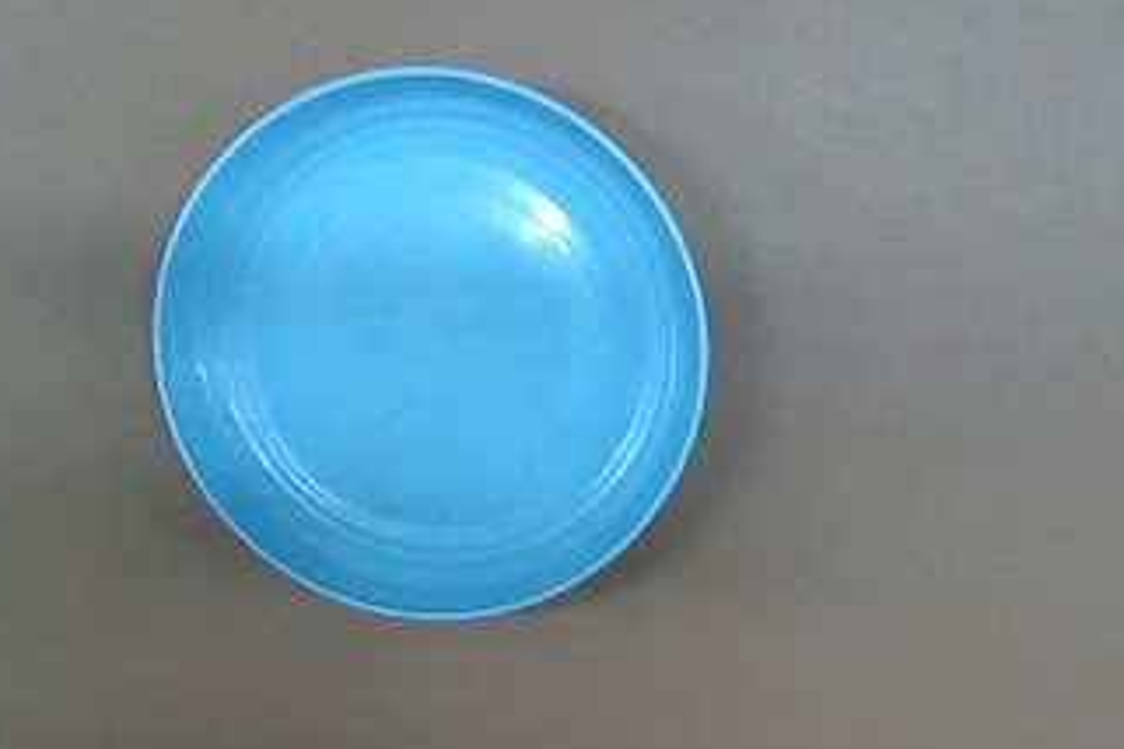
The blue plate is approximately 7.7 inches in width.
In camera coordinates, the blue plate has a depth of 19.6 inches.
